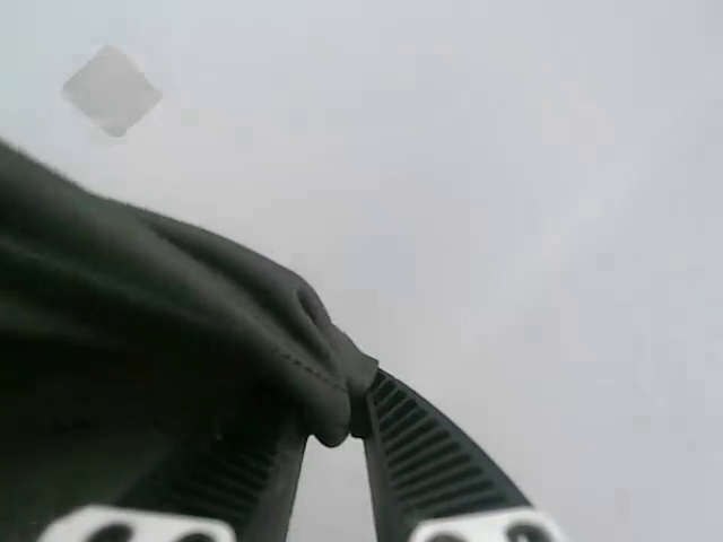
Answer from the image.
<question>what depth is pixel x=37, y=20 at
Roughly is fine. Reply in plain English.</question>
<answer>From where the picture was taken, pixel x=37, y=20 is about 43 centimeters away.</answer>
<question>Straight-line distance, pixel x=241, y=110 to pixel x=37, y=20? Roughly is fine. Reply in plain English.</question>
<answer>The segment joining pixel x=241, y=110 and pixel x=37, y=20 has a length of 18 centimeters.</answer>
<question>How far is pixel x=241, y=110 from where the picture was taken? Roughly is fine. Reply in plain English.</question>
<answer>Looking through the camera, pixel x=241, y=110 is about 47 centimeters away.</answer>
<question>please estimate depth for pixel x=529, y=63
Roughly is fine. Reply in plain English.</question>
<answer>Pixel x=529, y=63 lies at roughly 46 centimeters from the camera.</answer>
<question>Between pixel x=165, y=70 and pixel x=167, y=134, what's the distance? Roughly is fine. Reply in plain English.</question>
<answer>Going straight from pixel x=165, y=70 to pixel x=167, y=134 covers 6 centimeters.</answer>
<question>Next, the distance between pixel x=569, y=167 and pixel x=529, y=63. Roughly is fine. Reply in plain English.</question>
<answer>The 3D distance between pixel x=569, y=167 and pixel x=529, y=63 comes to 10 centimeters.</answer>
